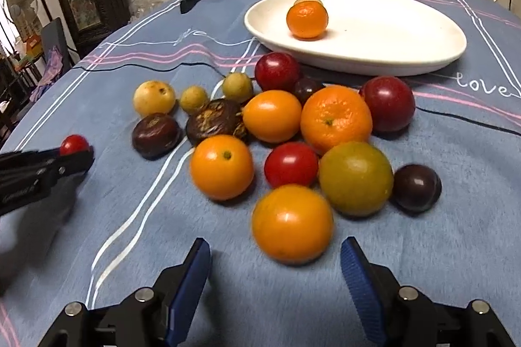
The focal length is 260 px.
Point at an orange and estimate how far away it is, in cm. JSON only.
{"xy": [293, 218], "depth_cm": 10.6}
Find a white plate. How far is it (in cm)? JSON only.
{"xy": [376, 33], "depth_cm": 25.9}
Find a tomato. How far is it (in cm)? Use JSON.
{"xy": [76, 143], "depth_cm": 18.4}
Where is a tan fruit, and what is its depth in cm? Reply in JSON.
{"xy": [153, 97], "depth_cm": 19.6}
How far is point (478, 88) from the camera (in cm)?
19.0
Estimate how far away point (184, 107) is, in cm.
20.2
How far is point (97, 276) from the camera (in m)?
0.13
